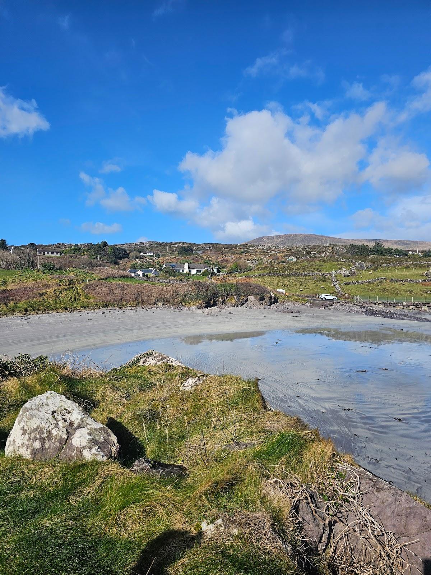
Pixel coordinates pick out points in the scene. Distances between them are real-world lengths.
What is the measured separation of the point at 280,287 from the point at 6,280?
41452 millimetres

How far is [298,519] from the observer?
4062 mm

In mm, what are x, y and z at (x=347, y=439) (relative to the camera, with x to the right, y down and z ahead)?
(3245, 3740, 8086)

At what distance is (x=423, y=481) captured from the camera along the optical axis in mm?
6449

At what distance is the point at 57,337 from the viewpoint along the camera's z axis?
2152cm

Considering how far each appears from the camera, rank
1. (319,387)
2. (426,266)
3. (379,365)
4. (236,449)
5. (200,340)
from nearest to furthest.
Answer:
(236,449) < (319,387) < (379,365) < (200,340) < (426,266)

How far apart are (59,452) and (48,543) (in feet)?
5.72

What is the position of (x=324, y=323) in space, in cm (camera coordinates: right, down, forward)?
(1018, 338, 3081)

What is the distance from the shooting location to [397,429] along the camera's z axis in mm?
8758

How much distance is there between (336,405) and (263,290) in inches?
1565

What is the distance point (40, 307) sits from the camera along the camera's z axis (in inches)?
1373

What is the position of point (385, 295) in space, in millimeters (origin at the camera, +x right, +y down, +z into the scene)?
(27261, 1238, 52719)

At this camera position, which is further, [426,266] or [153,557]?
[426,266]

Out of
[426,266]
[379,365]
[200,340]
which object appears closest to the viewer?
[379,365]

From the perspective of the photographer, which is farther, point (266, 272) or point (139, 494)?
point (266, 272)

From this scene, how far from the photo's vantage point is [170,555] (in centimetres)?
340

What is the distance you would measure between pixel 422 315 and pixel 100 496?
137ft

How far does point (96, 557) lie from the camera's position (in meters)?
3.24

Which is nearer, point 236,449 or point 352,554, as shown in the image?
point 352,554

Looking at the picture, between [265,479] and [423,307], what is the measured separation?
4508 centimetres

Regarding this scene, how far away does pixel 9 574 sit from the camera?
2930 mm

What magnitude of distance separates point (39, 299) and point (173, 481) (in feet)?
122

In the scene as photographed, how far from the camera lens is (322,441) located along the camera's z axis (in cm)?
538
